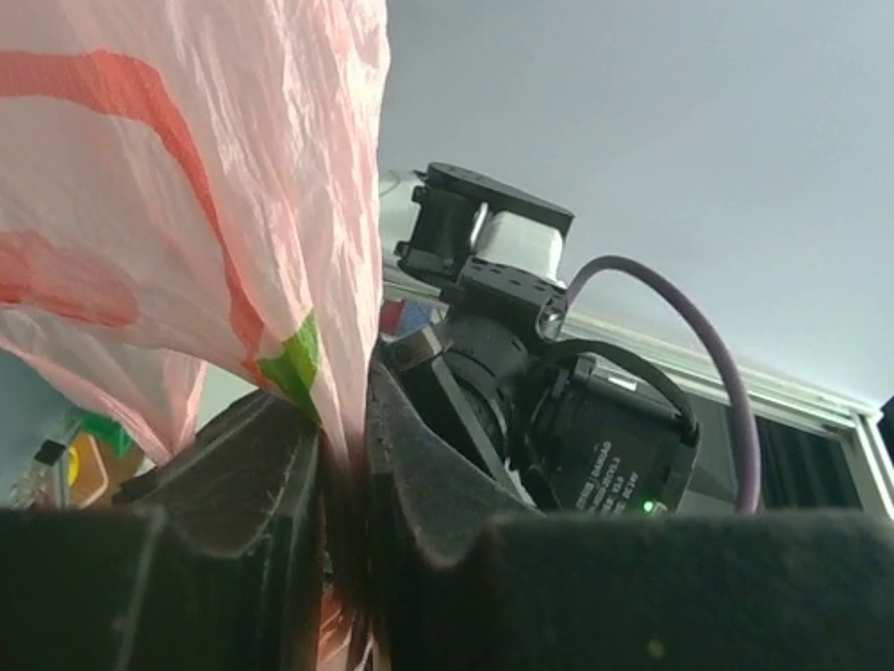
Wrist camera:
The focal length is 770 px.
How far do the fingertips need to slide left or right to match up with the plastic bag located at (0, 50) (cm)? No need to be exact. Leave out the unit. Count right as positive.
-6
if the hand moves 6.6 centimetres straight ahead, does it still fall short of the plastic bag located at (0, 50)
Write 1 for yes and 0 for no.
0
